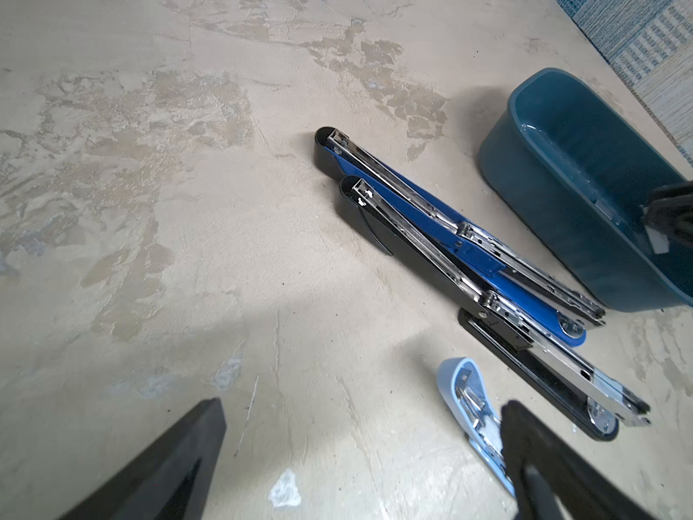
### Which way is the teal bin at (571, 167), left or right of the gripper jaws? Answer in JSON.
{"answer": "right"}

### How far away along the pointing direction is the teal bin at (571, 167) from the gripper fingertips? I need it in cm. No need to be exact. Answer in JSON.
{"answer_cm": 31}

